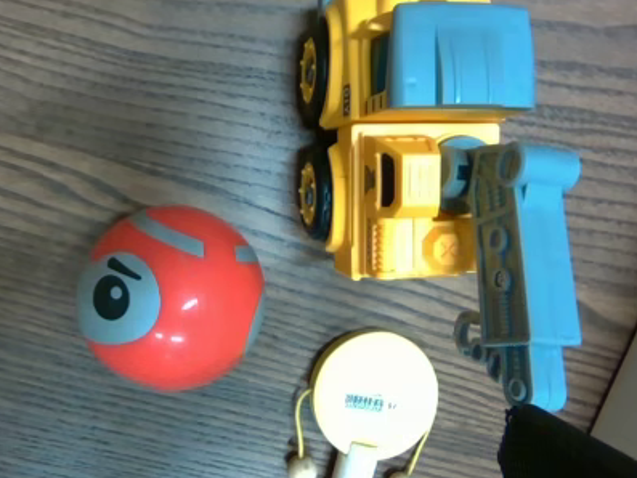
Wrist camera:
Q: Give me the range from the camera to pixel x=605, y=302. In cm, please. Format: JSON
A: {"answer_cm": 23.6}
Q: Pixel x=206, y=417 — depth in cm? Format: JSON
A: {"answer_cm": 20.0}
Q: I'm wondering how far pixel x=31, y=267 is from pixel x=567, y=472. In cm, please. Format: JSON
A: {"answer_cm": 17.3}
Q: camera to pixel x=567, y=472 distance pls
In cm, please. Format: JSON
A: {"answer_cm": 8.2}
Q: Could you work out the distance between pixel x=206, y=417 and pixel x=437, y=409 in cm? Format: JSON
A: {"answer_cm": 9.5}
